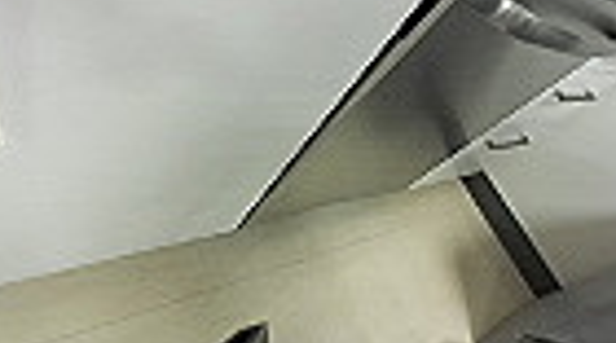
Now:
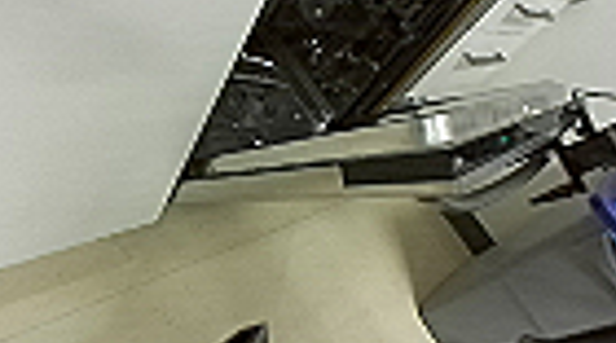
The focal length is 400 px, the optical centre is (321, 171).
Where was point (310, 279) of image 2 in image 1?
[369, 301]
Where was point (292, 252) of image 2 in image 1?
[352, 273]
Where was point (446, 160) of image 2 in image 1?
moved
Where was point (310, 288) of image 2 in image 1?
[369, 310]
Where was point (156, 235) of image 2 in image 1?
[230, 245]
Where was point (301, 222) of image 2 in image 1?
[361, 243]
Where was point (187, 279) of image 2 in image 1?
[252, 288]
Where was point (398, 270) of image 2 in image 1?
[458, 301]
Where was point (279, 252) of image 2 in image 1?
[339, 272]
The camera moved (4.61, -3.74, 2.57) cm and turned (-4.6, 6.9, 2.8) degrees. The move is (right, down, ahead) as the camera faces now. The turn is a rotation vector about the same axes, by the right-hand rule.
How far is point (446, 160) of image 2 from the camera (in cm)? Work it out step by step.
Same point in image 1: it moved, so can't triangulate
Estimated depth ≈ 41.6 cm
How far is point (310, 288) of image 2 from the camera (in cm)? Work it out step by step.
Same point in image 1: (369, 310)
Lens distortion: small
Corrected for the turn = (369, 310) rotated by (4.6, -6.9, -2.8) degrees = (326, 273)
Parallax in x = 326 - 310 = 16 px
Pixels from centre = 326 - 321 = 5 px
Depth = (focal length × move right - pixels from centre × move ahead) / parallax = (400 × 4.61 - 5 × 2.57) / 16 = (1844 - 12.85) / 16 = 1831.15 / 16 = 114.4 cm
